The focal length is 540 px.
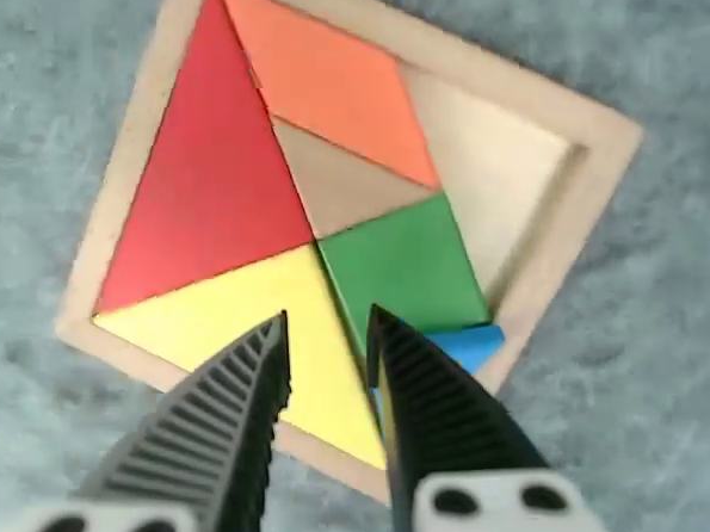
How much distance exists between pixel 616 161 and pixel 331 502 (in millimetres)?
127

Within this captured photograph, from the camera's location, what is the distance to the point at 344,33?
0.447 feet

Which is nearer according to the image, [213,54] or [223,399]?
[223,399]

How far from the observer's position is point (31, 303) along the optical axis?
16.8 centimetres

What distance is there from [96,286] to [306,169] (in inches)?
2.81

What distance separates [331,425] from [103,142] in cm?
10.5

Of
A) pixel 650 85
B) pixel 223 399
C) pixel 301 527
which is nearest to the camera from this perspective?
pixel 223 399

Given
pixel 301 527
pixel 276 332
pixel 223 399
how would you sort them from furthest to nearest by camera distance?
pixel 301 527 > pixel 276 332 > pixel 223 399

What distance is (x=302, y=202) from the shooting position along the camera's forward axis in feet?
0.47

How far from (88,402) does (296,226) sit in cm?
9.2

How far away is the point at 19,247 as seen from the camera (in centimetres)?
16.5

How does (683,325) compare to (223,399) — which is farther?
(683,325)

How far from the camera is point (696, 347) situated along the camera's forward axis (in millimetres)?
149

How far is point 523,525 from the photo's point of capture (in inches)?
2.78

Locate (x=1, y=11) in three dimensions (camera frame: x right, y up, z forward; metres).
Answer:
(-0.102, 0.074, 0.153)

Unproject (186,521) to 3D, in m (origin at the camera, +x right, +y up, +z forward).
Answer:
(-0.022, -0.033, 0.070)

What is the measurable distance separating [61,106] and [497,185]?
0.13 meters

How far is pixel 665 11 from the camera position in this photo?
135 mm

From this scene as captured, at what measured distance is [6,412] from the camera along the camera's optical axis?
0.578 feet

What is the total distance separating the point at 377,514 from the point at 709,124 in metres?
0.14

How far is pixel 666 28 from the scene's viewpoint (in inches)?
5.34

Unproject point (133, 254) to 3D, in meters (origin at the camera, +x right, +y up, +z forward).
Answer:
(-0.063, 0.003, 0.153)
